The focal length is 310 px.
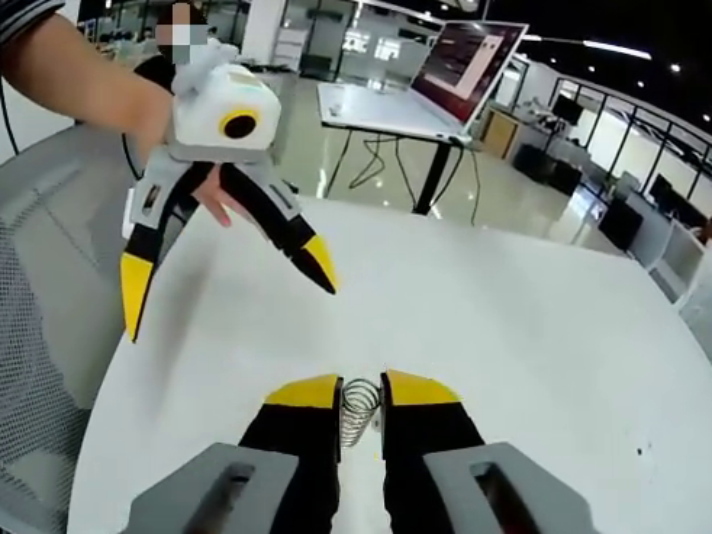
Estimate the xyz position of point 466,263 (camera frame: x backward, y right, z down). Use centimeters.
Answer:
(-45.5, 17.0, -0.4)

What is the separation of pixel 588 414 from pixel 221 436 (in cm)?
39.5

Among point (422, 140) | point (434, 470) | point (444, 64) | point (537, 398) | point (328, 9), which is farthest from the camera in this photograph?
point (328, 9)

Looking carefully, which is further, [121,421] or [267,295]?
[267,295]

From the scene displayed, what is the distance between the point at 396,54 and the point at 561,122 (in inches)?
116.20

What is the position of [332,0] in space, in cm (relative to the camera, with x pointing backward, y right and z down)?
(-360.9, -35.9, -431.9)

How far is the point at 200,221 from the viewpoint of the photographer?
0.381 meters

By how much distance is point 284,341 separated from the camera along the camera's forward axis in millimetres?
278

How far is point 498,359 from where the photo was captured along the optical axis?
31.7 cm

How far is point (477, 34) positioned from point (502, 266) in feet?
1.547

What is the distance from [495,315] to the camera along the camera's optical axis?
0.375m

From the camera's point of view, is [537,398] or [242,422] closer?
[242,422]

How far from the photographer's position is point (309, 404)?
0.290 ft

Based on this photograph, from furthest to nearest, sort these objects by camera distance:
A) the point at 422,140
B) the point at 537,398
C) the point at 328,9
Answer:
1. the point at 328,9
2. the point at 422,140
3. the point at 537,398

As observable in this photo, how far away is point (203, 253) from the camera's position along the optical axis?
13.33 inches

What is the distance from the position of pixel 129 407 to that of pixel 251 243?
0.249 meters

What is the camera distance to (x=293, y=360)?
0.265 metres

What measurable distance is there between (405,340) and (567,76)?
241.72 inches

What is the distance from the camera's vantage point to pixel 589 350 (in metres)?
0.354

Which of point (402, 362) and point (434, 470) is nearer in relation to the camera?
point (434, 470)

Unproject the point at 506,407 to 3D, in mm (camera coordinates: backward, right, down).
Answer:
(-267, 155, 147)

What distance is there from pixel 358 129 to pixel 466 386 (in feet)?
1.275

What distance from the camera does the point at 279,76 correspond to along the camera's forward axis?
169.1cm
